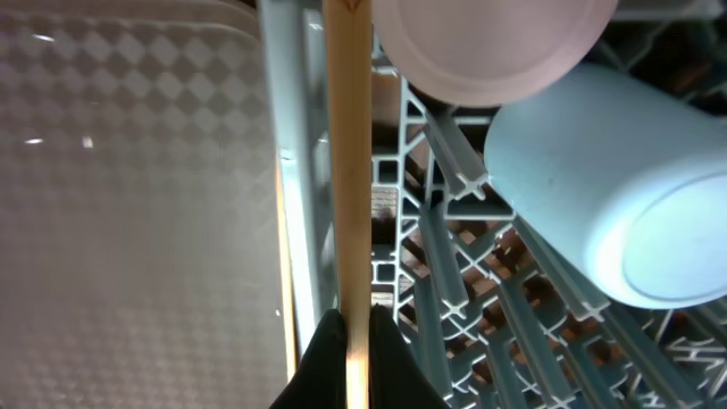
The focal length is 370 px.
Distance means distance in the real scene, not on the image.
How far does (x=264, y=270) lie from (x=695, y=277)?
21.7 cm

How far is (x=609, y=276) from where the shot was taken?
4.45 inches

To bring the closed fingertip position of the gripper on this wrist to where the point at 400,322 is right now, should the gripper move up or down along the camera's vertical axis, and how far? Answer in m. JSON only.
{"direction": "down", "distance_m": 0.048}

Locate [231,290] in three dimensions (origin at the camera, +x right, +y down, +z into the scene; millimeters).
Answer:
(-90, 61, 258)

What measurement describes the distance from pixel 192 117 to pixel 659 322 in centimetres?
31.2

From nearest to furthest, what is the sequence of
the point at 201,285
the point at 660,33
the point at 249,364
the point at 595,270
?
the point at 595,270 < the point at 660,33 < the point at 201,285 < the point at 249,364

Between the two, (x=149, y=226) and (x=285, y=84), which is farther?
(x=149, y=226)

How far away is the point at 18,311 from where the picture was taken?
27.8cm

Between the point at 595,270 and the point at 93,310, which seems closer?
the point at 595,270

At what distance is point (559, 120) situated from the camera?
0.445ft

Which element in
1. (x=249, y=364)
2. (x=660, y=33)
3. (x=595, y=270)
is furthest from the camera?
(x=249, y=364)

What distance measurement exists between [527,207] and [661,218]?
0.160ft

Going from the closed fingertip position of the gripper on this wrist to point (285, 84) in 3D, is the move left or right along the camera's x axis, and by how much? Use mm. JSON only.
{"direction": "left", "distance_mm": 20}

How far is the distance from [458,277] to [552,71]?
0.288ft

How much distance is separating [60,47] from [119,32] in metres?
0.034

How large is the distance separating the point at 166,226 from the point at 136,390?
17.9 centimetres

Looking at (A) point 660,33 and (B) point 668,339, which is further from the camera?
(B) point 668,339

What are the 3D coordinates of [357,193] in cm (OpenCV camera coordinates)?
(-0.1, -0.2, 7.3)

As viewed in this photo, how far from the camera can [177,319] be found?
0.274 metres

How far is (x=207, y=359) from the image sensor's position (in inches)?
11.51

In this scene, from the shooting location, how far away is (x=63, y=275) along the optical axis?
26.0 cm

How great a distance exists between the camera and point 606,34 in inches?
6.60

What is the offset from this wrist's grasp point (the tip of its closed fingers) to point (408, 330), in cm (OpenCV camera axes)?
(3.4, 5.4, 16.3)

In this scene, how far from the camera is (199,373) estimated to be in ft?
0.987

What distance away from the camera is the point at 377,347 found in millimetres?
75

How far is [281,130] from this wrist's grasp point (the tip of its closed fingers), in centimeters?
6.1

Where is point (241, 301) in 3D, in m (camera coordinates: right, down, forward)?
(-0.085, 0.071, 0.262)
